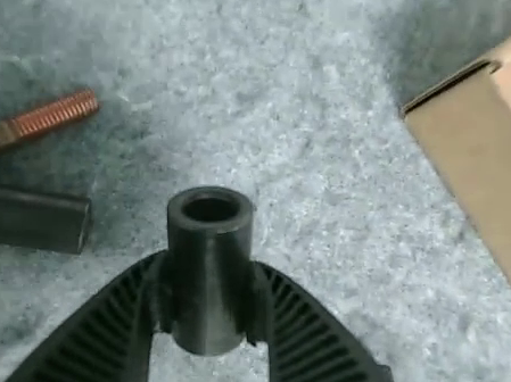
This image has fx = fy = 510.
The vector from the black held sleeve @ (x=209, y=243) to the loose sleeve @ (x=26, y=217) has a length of 7.0 cm.
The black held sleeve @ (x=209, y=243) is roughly 2.1 cm across.
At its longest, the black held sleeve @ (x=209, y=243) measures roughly 3.9 cm.
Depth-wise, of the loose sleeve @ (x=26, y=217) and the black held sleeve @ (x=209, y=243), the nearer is the black held sleeve.
